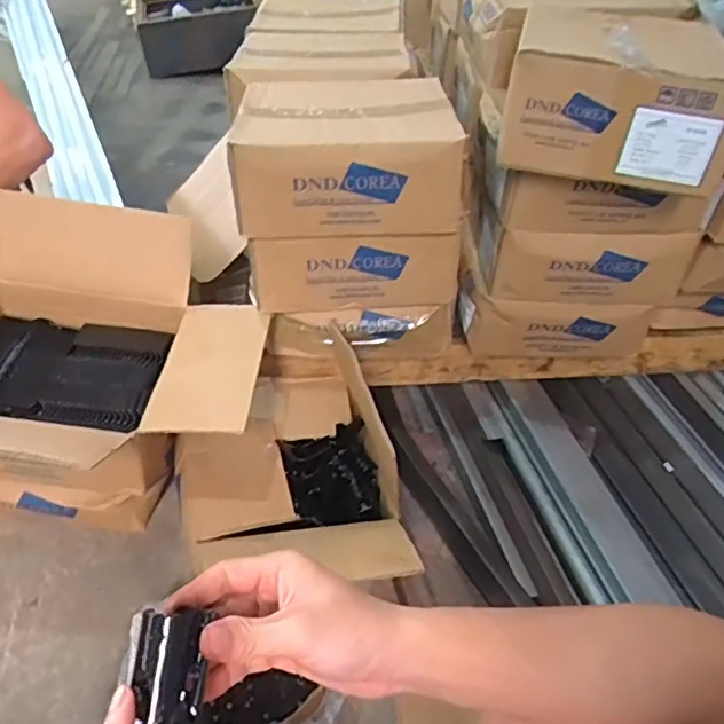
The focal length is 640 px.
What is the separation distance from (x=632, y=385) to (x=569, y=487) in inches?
12.08

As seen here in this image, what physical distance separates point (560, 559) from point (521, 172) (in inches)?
22.22

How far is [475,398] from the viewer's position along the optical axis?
3.837 ft

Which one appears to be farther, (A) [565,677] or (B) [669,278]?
(B) [669,278]

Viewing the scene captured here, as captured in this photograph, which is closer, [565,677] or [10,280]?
[565,677]

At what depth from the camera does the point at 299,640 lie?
365 mm

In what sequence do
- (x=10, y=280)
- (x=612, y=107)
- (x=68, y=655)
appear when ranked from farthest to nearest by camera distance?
(x=10, y=280)
(x=68, y=655)
(x=612, y=107)

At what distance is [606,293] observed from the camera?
3.368ft

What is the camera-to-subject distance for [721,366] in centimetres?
126.7

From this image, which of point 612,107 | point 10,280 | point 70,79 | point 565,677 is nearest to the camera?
point 565,677

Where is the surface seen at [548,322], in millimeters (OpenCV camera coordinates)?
(305, -65, 1052)

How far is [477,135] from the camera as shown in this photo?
1039 millimetres

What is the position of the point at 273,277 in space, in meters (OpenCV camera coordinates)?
(-0.131, -0.125, 0.949)

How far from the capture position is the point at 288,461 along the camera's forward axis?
943 mm

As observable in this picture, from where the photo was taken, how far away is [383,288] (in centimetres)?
97.1

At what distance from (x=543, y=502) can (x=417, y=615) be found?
0.694 m

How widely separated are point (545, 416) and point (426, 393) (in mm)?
221

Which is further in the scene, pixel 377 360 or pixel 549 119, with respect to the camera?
pixel 377 360

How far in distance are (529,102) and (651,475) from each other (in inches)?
26.28

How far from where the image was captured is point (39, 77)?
5.921 feet

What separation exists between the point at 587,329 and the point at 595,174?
321mm

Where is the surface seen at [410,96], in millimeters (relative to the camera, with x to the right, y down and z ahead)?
(73, -398, 964)

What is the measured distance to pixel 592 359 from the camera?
1158mm
